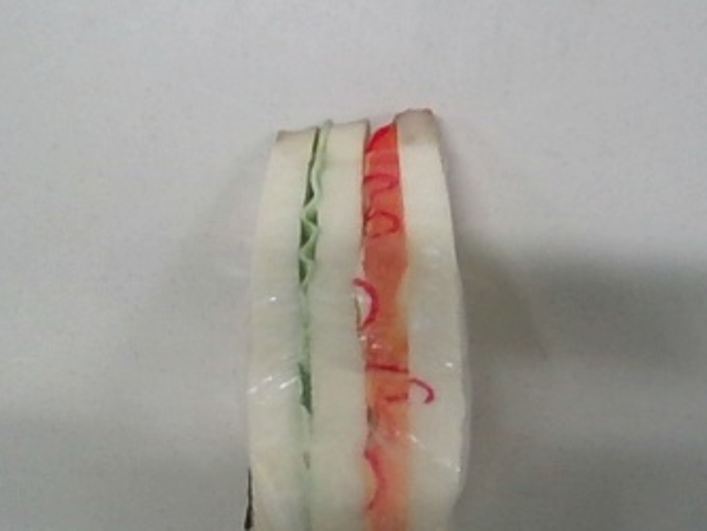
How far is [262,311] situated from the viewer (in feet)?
0.65

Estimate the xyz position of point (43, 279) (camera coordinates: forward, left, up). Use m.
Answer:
(0.256, 0.093, -0.004)

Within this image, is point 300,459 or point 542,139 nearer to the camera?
point 300,459

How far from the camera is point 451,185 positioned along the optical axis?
240 mm

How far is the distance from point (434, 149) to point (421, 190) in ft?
0.05

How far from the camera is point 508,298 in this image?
24.4 centimetres

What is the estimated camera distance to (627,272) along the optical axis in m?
0.24

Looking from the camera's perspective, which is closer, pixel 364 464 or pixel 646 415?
pixel 364 464

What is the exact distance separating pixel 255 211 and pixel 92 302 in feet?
0.19

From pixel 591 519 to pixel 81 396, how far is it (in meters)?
0.17

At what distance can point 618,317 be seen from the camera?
0.795 ft

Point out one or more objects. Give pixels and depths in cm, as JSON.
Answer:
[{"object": "sandwich", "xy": [357, 438], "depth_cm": 17.6}]

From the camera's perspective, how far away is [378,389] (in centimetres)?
18.3

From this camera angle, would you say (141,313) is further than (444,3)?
Yes

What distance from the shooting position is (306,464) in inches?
6.86

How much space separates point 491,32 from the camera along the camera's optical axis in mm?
231

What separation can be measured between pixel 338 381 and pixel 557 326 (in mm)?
89

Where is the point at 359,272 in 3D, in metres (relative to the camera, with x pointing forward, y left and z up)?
(0.201, -0.002, -0.002)
